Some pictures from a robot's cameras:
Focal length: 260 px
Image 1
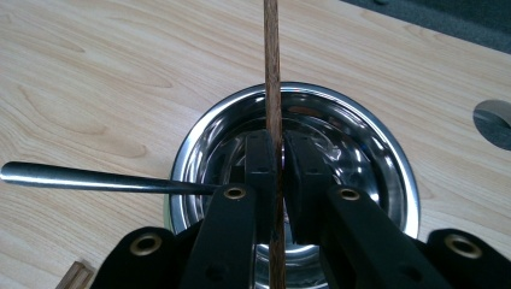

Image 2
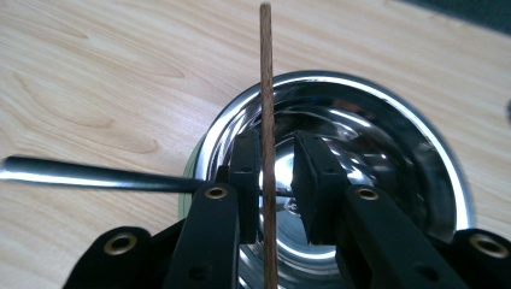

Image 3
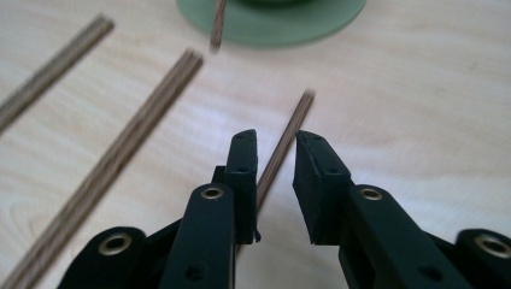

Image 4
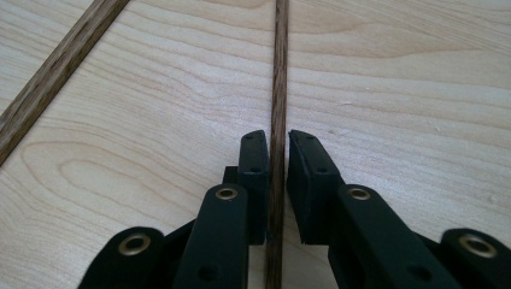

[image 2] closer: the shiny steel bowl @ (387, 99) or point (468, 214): point (468, 214)
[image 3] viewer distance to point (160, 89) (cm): 16.7
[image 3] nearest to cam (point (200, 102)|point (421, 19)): point (200, 102)
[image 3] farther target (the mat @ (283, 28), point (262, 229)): mat @ (283, 28)
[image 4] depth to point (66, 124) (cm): 12.4
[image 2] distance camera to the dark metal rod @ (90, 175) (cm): 10.0
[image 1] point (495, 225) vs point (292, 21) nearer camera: point (495, 225)
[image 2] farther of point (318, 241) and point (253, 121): point (253, 121)
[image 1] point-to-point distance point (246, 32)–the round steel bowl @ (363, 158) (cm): 17.2
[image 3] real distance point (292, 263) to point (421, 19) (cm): 19.5
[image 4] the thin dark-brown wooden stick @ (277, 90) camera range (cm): 12.8
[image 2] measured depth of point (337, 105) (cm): 16.2
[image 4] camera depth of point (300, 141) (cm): 9.0
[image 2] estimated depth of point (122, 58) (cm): 22.3
